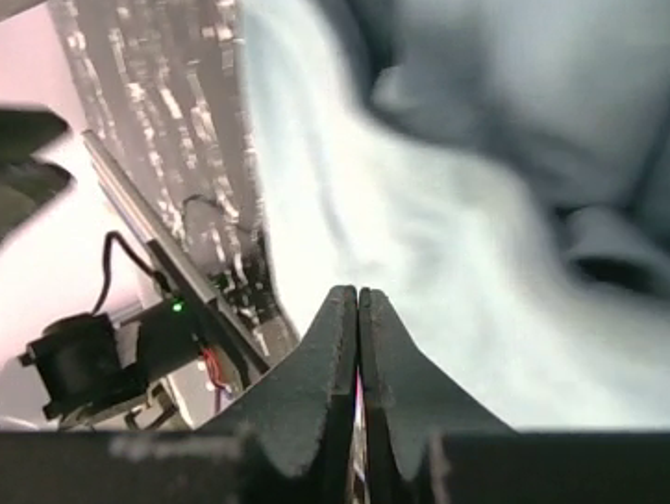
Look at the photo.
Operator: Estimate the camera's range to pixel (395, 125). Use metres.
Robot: Roughly 0.173 m.
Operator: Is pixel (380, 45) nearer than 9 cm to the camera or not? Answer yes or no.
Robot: No.
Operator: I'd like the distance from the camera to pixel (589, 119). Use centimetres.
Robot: Maybe 13.9 cm.
